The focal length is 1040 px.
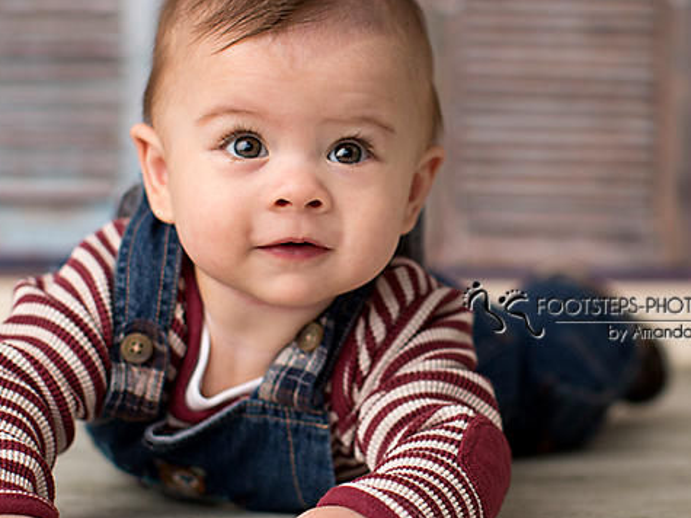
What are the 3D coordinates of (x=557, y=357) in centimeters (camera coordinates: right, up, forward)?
(22, -10, 106)

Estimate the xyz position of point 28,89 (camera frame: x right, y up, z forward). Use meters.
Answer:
(-0.64, 0.34, 2.11)

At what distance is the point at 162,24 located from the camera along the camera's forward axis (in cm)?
71

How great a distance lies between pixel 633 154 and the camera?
85.0 inches

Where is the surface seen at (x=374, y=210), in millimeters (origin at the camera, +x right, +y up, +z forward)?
(18, 31, 653)

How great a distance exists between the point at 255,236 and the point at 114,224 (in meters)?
0.19

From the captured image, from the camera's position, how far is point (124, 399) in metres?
0.73

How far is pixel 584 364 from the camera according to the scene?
1.07 meters

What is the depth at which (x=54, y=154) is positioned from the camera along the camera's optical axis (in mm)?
2101

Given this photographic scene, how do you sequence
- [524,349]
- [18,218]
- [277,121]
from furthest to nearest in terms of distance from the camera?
[18,218] → [524,349] → [277,121]

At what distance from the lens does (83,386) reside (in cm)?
71

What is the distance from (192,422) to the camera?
753 millimetres

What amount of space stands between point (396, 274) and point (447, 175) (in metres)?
1.39

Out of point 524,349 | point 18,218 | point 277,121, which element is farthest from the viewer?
point 18,218

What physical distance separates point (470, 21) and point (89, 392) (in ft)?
5.31

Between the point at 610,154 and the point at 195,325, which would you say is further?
the point at 610,154

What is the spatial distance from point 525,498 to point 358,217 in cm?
34

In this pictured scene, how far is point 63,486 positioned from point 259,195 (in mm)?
391

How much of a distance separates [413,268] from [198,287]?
160mm

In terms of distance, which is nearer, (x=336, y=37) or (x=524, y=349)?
(x=336, y=37)

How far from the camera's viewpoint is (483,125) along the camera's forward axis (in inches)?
85.2

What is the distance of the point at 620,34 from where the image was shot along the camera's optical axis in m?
2.16
